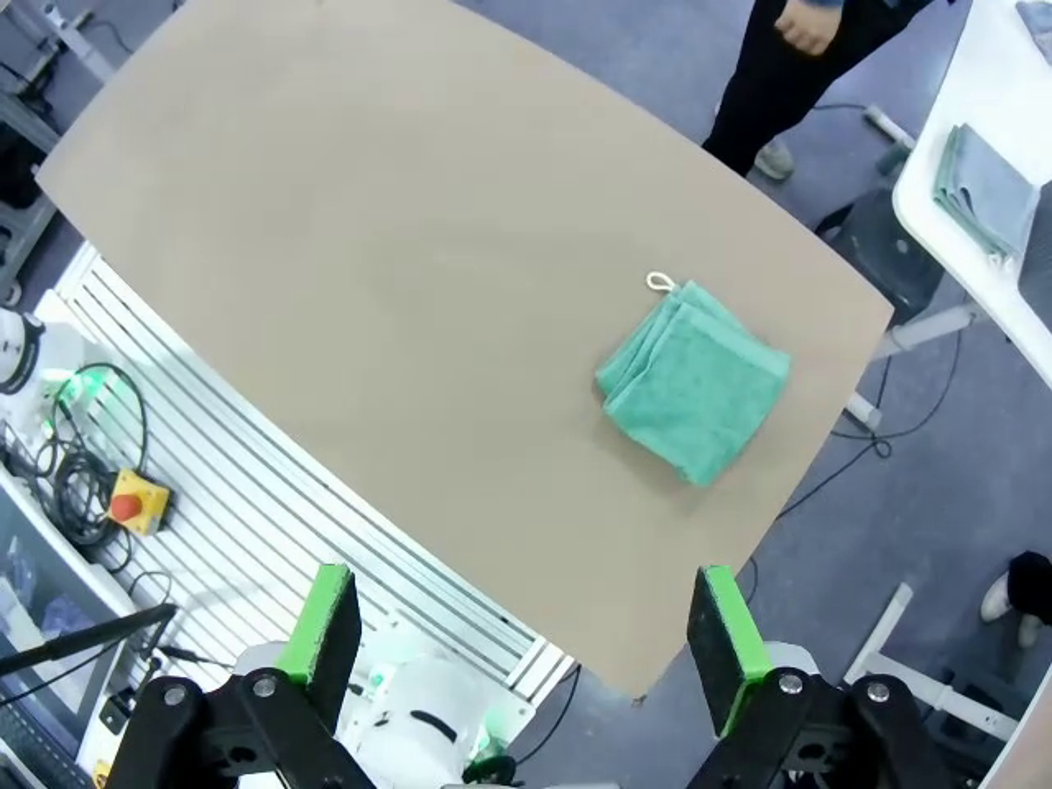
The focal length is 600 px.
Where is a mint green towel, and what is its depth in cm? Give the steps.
Location: (692, 385)
Edge pixels: (631, 336), (755, 432)
Apparent size = sqrt((755 - 631)**2 + (432 - 336)**2) = 157 px
Real size ~ 17.5 cm
Depth = focal length * real size / apparent size = 600 * 17.5 / 157 = 66.9 cm
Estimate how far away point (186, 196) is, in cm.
68.0
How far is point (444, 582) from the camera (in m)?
0.77
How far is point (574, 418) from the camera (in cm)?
66.0
